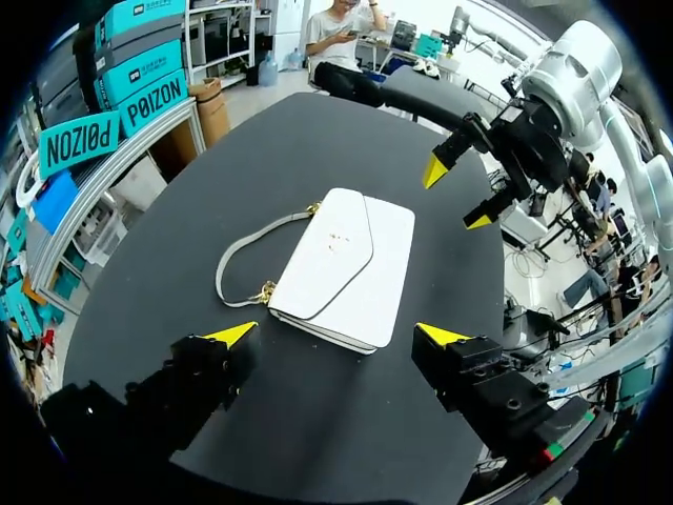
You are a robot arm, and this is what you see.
### closest to cam between point (x=301, y=152) and point (x=347, y=99)?
point (x=301, y=152)

### Where along the depth axis is point (x=267, y=247), counting from the camera?
312 mm

### Find the distance between point (x=156, y=265) and the camera.
267 mm

### Give me the difference in range between point (x=457, y=277) and point (x=371, y=237), the first being farther.
49 mm

### From this vantage point, how far off is point (x=238, y=297)?
267 mm

### dist point (x=156, y=265) to point (x=301, y=152)?
360 mm

### Next, the distance between point (x=457, y=277) and point (x=238, y=297).
335 mm

